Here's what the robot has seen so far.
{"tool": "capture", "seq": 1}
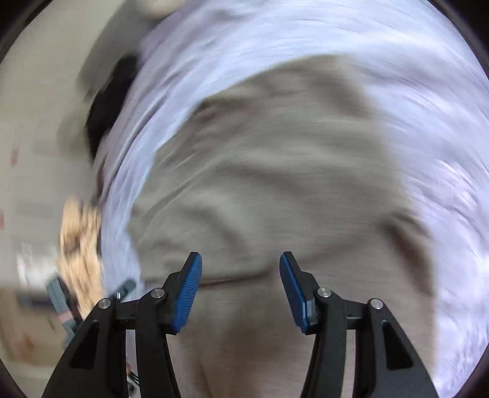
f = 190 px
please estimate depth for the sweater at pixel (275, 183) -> It's roughly 6.9 in from the lens.
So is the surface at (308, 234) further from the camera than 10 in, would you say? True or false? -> false
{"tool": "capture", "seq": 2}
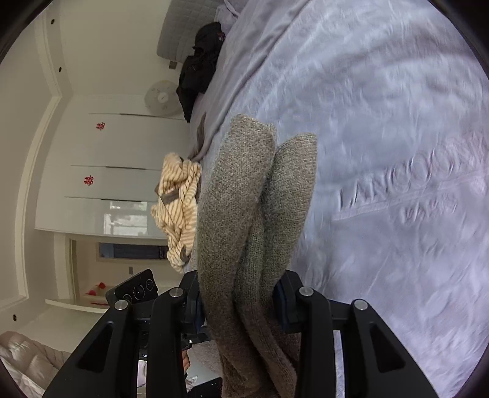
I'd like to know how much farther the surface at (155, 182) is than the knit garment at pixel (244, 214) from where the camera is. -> The surface at (155, 182) is farther by 78.5 in.
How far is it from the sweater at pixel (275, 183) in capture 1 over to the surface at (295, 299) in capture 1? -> Just about 4.6 in.
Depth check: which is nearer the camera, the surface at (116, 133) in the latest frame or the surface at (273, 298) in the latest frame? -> The closer one is the surface at (273, 298) in the latest frame.
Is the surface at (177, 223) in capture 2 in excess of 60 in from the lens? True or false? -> false
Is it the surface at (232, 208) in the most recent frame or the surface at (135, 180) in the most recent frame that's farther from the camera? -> The surface at (135, 180) in the most recent frame, it's more distant.
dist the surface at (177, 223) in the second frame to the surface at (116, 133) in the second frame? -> approx 75.4 in
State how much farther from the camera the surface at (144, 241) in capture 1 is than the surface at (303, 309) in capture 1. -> Depth difference is 10.2 in.
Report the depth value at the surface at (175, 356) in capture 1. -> Approximately 9.1 in.
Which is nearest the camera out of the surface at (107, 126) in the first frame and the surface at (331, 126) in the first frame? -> The surface at (331, 126) in the first frame is closer.
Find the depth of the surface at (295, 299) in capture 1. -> Its depth is about 3.2 in.
